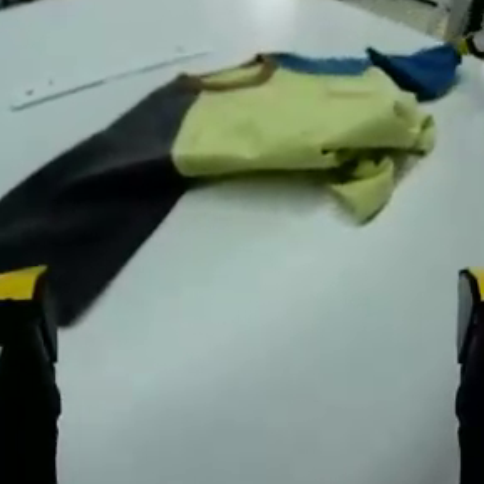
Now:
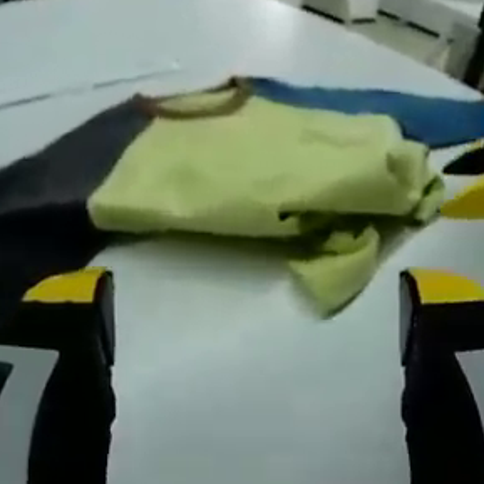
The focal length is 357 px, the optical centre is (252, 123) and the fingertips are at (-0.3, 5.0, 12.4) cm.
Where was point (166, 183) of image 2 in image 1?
[230, 136]
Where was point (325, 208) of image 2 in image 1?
[353, 145]
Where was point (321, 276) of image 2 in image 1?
[354, 194]
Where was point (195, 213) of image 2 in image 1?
[260, 155]
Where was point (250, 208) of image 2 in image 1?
[299, 148]
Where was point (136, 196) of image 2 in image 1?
[209, 148]
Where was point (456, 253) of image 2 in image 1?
[453, 178]
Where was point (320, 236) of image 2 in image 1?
[350, 166]
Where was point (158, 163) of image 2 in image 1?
[217, 123]
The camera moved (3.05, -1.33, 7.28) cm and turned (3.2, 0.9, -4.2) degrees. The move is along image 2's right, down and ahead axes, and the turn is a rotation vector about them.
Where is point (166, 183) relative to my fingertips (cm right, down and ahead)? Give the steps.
Match in image 1: (230, 136)
Lens distortion: small
With the camera's turn undone = (230, 136) rotated by (-3.2, -0.9, 4.2) degrees = (223, 154)
Shift in x = 223 - 166 = 57 px
Pixels from centre = 223 - 252 = -29 px
Depth = (focal length · move right - pixels from centre · move ahead) / shift = (357 · 3.05 - (-29) · 7.28) / 57 = (1088.85 - (-211.12)) / 57 = 1299.97 / 57 = 22.8 cm
Right of the camera ≈ -5.7 cm
Down from the camera ≈ 3.9 cm
From the fingertips = (right, down, depth) - fingertips = (-5.7, 3.9, 22.8) - (-0.3, 5.0, 12.4) = (-5.4, -1.1, 10.4) cm
Between the fingers? no
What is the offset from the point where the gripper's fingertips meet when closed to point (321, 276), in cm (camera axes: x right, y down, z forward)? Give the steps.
Match in image 1: (354, 194)
Lens distortion: too large to triangulate
Depth ≈ 19.1 cm
Right of the camera ≈ 4.0 cm
Down from the camera ≈ 8.9 cm
From the fingertips = (right, down, depth) - fingertips = (4.0, 8.9, 19.1) - (-0.3, 5.0, 12.4) = (4.3, 3.9, 6.7) cm
Between the fingers? no
